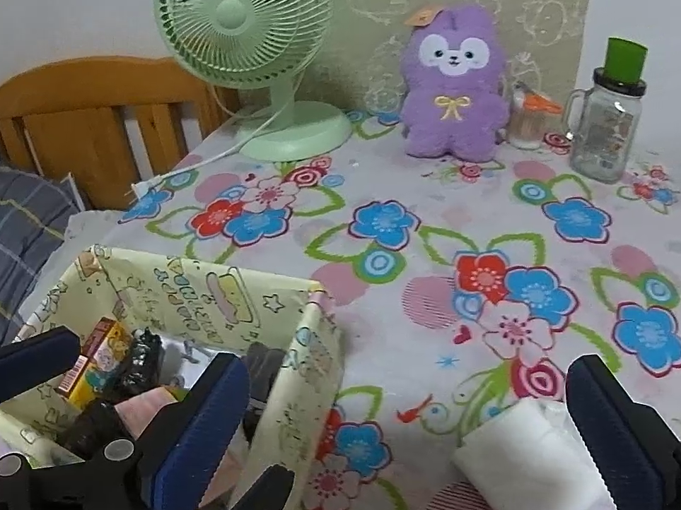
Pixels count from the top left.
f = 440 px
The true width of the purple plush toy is 12cm.
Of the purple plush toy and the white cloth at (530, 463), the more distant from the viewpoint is the purple plush toy.
